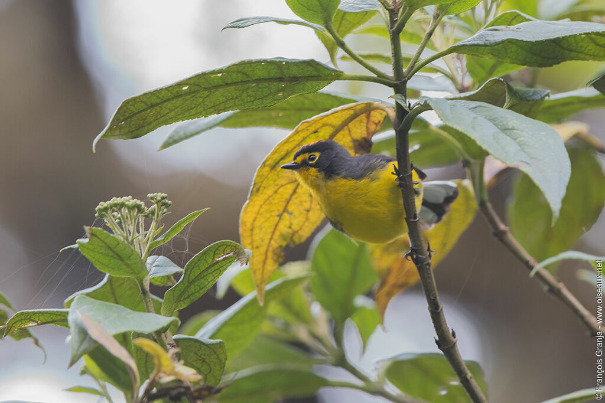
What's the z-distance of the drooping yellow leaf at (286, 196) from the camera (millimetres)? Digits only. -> 424
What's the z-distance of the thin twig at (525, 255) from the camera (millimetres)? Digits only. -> 441
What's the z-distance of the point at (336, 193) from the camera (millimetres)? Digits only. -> 497
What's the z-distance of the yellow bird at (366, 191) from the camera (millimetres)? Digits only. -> 481
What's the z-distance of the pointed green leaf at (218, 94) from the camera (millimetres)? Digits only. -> 357
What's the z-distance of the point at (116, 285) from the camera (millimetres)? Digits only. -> 388
